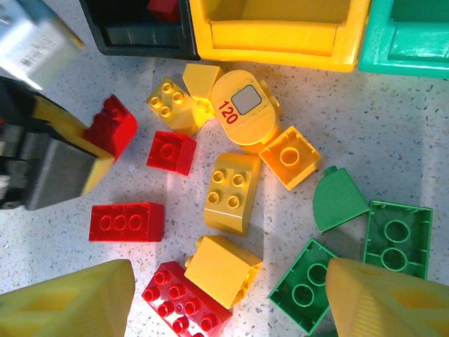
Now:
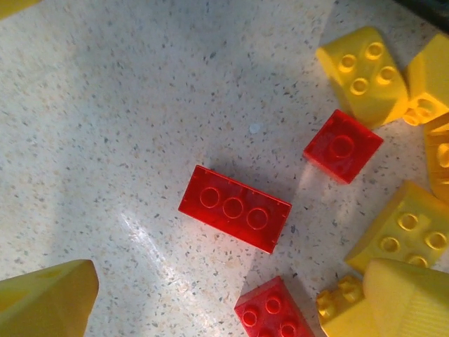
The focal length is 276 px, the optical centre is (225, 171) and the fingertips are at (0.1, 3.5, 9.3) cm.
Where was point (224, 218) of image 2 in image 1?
[117, 232]
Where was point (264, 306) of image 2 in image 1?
[155, 282]
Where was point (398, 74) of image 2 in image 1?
[184, 94]
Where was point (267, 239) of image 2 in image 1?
[144, 232]
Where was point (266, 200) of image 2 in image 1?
[135, 207]
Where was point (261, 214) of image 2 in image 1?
[136, 218]
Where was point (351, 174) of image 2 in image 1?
[183, 165]
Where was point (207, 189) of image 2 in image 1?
[103, 219]
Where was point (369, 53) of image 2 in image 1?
[164, 90]
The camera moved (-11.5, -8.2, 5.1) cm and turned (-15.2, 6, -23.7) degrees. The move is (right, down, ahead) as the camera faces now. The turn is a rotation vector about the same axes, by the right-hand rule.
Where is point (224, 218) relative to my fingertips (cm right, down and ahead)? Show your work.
Match in image 1: (117, 232)
Lens distortion: small
Without the rotation = (117, 232) rotated by (15.2, -6, 23.7) degrees = (82, 104)
Parallax in x = 82 - 224 = -142 px
Pixels from centre = 82 - 225 = -143 px
Depth = (focal length × move right - pixels from centre × move ahead) / parallax = (276 × (-11.5) - (-143) × 5.1) / (-142) = (-3174 - (-729.3)) / (-142) = -2444.7 / (-142) = 17.2 cm
Right of the camera = (x - centre x) × depth / focal length = (224 - 225) × 17.2 / 276 = -0.1 cm
Down from the camera = (y - centre y) × depth / focal length = (218 - 171) × 17.2 / 276 = 2.9 cm
From the fingertips = (right, down, depth) - fingertips = (-0.1, 2.9, 17.2) - (0.1, 3.5, 9.3) = (-0.2, -0.6, 7.9) cm
Is that point where the fingertips would close? no
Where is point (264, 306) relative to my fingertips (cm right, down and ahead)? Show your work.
Match in image 1: (155, 282)
Lens distortion: small
Without the rotation = (155, 282) rotated by (15.2, -6, 23.7) degrees = (105, 166)
Parallax in x = 105 - 264 = -159 px
Pixels from centre = 105 - 225 = -120 px
Depth = (focal length × move right - pixels from centre × move ahead) / parallax = (276 × (-11.5) - (-120) × 5.1) / (-159) = (-3174 - (-612)) / (-159) = -2562 / (-159) = 16.1 cm
Right of the camera = (x - centre x) × depth / focal length = (264 - 225) × 16.1 / 276 = 2.3 cm
Down from the camera = (y - centre y) × depth / focal length = (306 - 171) × 16.1 / 276 = 7.9 cm
From the fingertips = (right, down, depth) - fingertips = (2.3, 7.9, 16.1) - (0.1, 3.5, 9.3) = (2.2, 4.4, 6.8) cm
Is that point where the fingertips would close? no
